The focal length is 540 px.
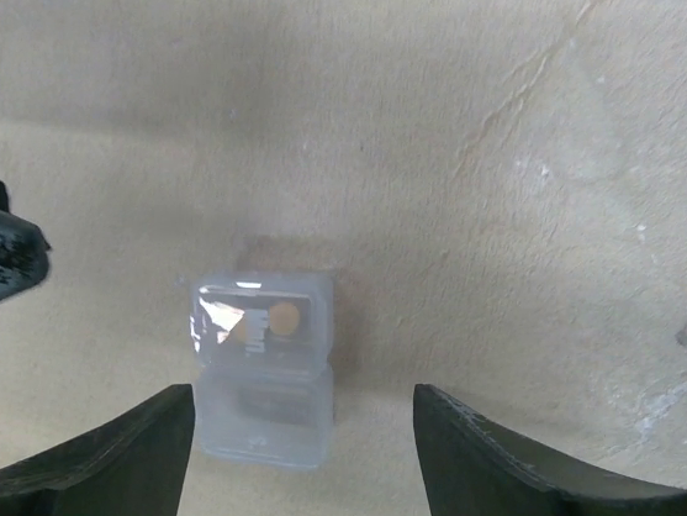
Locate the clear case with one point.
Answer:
(264,383)

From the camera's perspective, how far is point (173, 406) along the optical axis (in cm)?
11.9

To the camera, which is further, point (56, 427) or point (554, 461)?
point (56, 427)

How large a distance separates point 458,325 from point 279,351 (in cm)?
5.4

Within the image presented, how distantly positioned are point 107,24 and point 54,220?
0.070 metres

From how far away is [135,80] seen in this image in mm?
168

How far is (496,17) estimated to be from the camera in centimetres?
14.5

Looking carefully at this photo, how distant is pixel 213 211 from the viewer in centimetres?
17.2

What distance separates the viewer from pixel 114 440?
0.303 feet

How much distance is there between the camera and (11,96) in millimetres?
177

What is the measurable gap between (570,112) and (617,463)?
0.338 ft

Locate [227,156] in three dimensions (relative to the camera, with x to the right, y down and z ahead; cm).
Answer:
(-3.7, -3.2, 16.7)

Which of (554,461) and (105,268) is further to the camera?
(105,268)

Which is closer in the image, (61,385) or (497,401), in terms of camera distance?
(497,401)

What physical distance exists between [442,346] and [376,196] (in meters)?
0.050

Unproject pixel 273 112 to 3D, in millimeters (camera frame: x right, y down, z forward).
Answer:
(-22, -44, 162)

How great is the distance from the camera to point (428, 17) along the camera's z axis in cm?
14.8

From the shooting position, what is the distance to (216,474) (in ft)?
0.628
